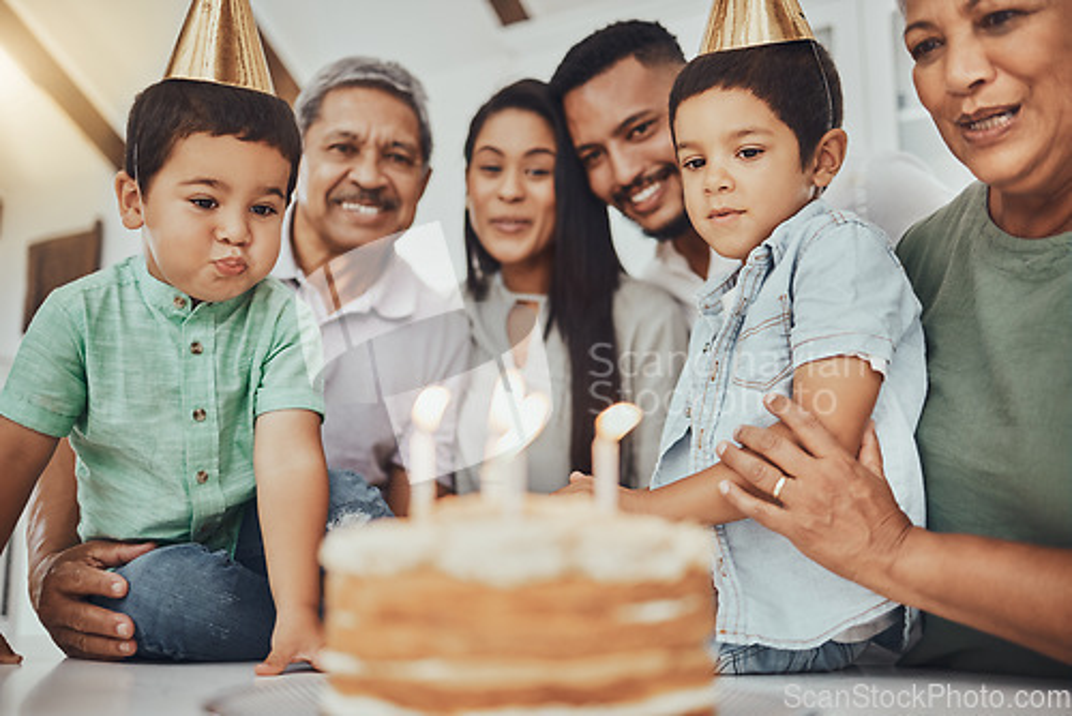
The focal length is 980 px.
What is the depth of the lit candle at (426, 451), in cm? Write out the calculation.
Opposite edges: (434, 384), (416, 518)
Real size ≈ 10.1 cm
Size in the image = √((434 - 416)² + (518 - 384)²) = 135 px
Depth = focal length · real size / size in the image = 980 · 10.1 / 135 = 73.3 cm
